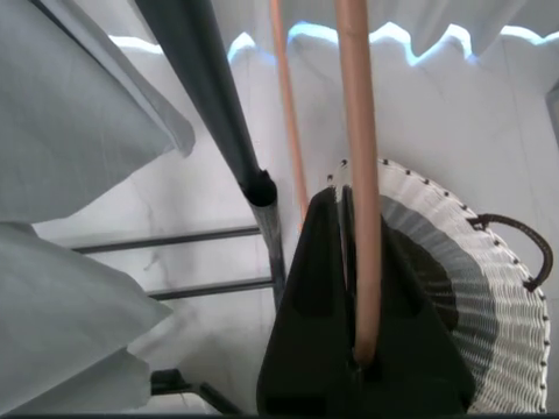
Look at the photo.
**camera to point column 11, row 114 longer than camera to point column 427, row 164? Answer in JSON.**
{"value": false}

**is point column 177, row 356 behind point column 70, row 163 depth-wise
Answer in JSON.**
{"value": true}

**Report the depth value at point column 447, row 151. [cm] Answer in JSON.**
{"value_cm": 109.1}

